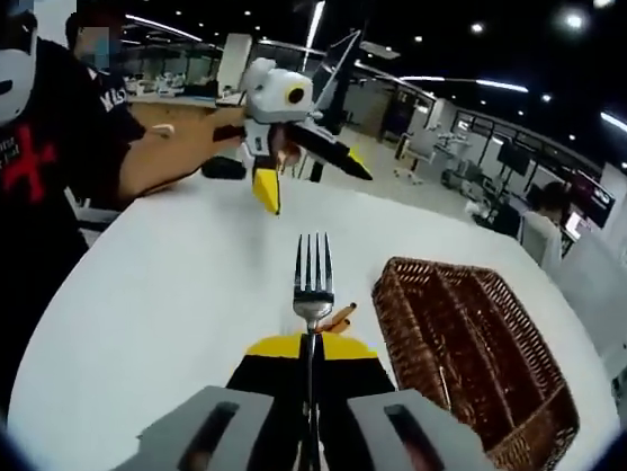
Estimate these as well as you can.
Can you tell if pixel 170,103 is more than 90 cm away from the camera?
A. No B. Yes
B
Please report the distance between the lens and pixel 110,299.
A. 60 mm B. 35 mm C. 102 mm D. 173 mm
D
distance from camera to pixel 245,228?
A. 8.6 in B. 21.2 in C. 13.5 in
C
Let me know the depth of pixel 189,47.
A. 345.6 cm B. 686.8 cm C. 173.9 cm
A
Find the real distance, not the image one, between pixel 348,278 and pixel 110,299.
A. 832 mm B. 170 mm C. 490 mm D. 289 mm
D
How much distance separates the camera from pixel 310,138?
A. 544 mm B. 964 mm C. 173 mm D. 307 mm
D
